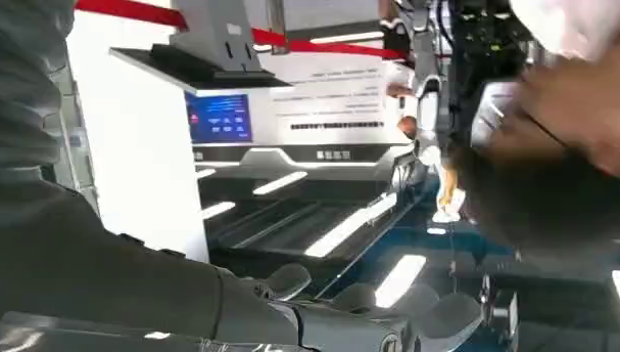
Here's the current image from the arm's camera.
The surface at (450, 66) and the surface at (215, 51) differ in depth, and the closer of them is the surface at (215, 51).
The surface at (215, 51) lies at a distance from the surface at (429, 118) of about 0.98 m.
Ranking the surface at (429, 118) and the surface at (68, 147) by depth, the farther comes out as the surface at (68, 147).
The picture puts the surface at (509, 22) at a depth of 1.80 m.
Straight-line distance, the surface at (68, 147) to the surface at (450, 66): 2.43 m.
